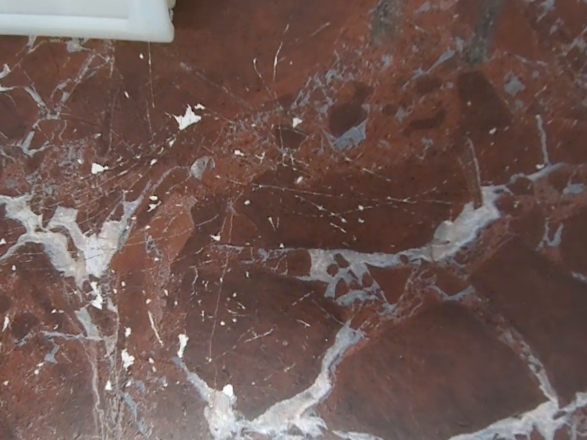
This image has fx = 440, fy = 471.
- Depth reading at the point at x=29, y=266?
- Around 0.21 metres
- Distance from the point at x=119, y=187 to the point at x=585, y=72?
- Around 0.21 metres
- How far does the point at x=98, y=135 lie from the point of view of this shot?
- Around 0.21 metres
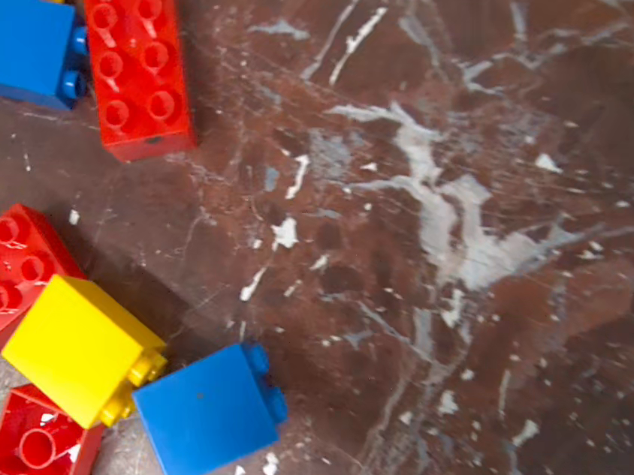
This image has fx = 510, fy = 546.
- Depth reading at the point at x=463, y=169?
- Around 0.20 metres
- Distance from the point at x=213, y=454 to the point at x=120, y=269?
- Around 0.08 metres
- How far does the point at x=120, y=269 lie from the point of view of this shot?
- Around 0.19 metres
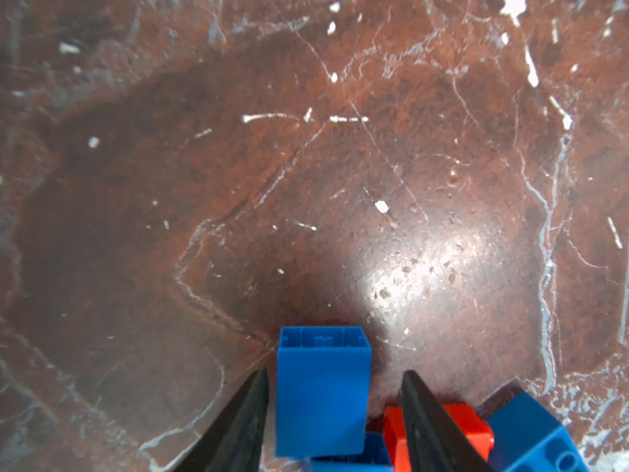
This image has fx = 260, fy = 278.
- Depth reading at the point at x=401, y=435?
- Around 0.10 metres
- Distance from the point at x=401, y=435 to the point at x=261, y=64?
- Around 0.13 metres
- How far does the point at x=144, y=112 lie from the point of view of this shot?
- Around 0.09 metres
